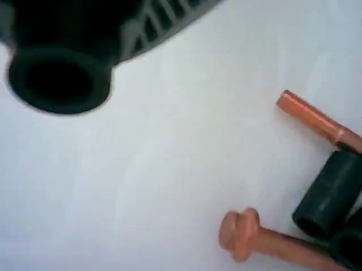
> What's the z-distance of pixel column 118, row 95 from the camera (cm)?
23.3
